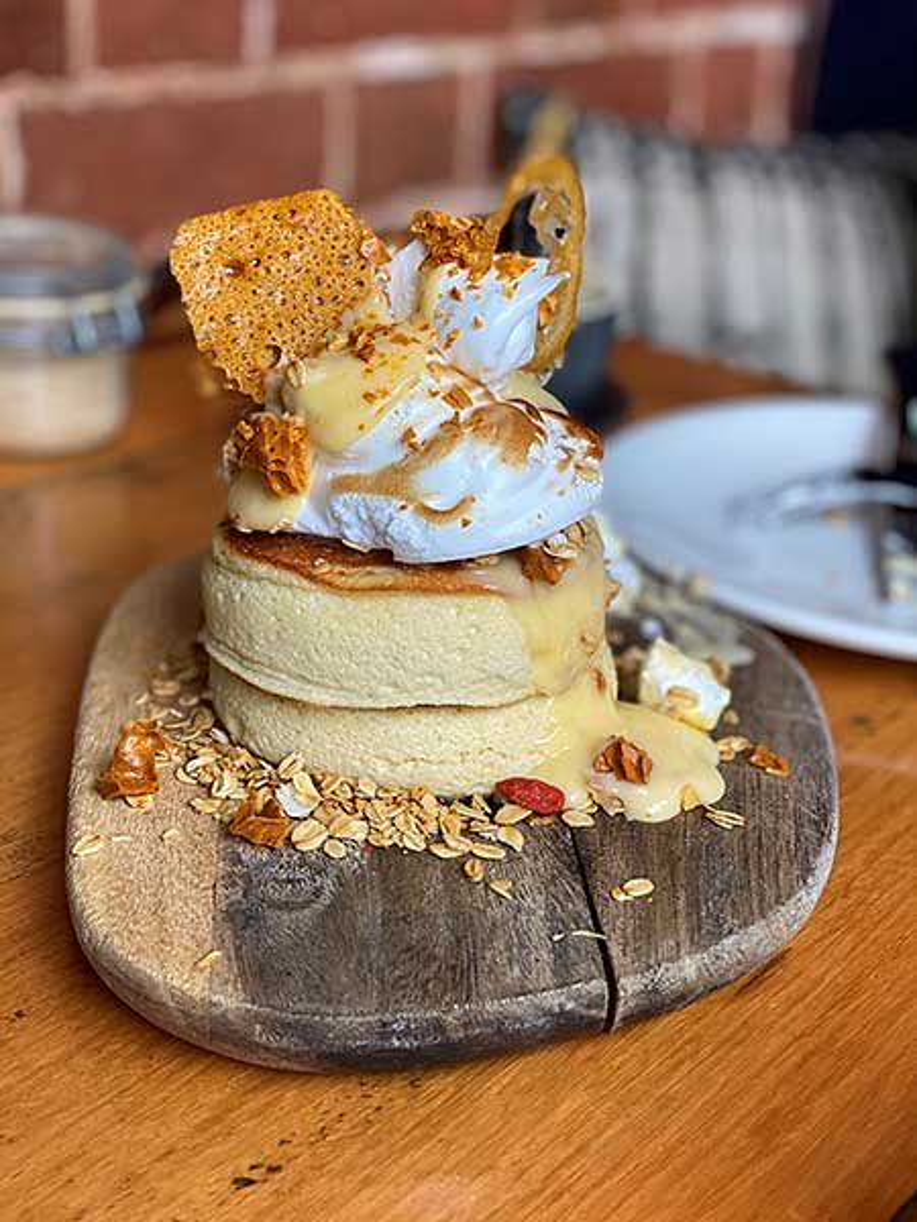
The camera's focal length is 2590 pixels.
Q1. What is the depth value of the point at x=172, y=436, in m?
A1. It's roughly 1.545 m from the lens.

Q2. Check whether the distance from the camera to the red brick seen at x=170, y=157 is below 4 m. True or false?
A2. true

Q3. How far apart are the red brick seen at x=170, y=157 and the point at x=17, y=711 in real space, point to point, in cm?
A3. Roughly 76.0 cm in a straight line.

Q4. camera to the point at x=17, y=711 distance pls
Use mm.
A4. 1175 mm from the camera.

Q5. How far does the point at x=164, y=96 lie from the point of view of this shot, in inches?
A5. Estimated at 71.2 in.

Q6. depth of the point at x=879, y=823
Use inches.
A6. 44.3 in.

